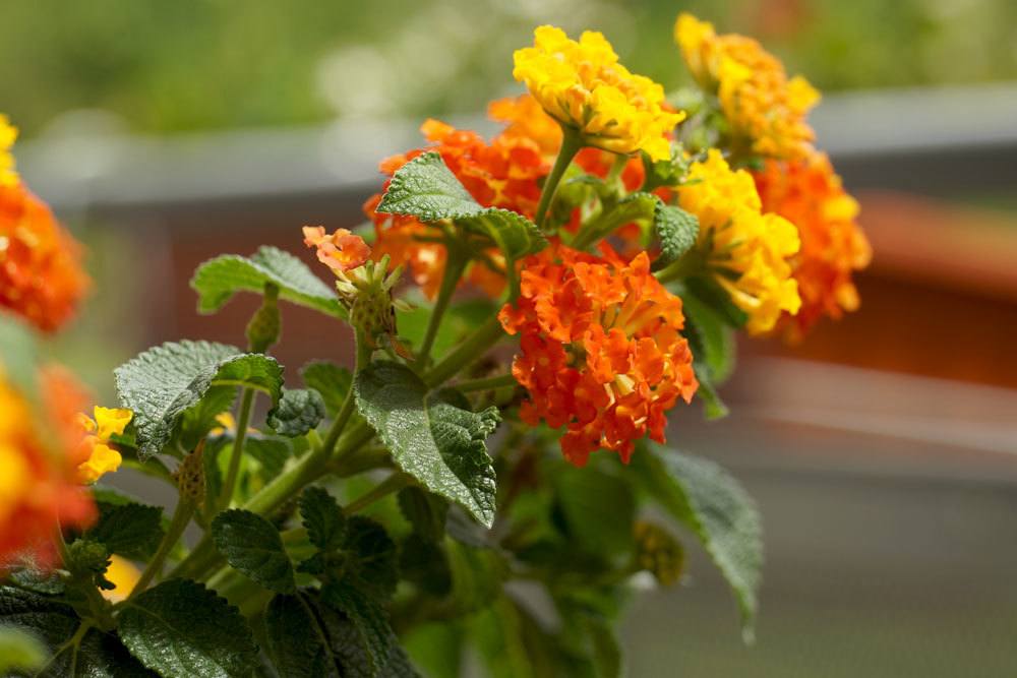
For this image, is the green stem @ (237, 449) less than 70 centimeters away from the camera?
yes
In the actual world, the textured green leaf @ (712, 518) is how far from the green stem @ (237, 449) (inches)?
4.4 inches or so.
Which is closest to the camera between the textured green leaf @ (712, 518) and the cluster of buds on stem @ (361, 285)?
That would be the cluster of buds on stem.
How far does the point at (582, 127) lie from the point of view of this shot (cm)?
About 33.7 centimeters.
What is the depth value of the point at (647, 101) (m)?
Roughly 0.335 meters from the viewpoint.
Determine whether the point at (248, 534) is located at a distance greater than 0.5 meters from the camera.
no
